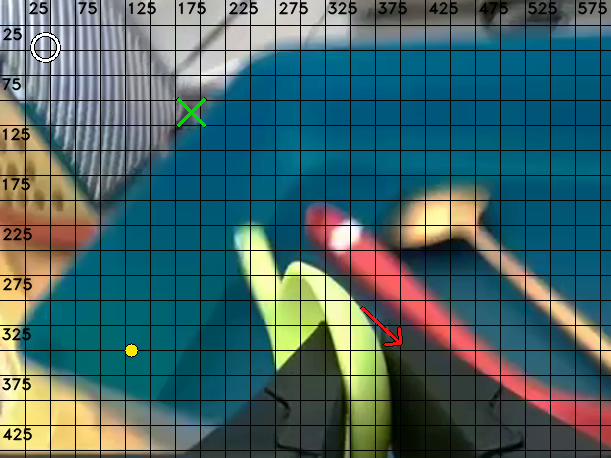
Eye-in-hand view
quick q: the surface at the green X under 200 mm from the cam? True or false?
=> false
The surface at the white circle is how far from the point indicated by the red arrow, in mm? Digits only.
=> 237
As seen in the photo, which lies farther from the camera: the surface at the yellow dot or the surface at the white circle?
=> surface at the white circle
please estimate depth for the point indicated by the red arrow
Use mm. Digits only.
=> 91
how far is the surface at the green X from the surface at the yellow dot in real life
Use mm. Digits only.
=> 170
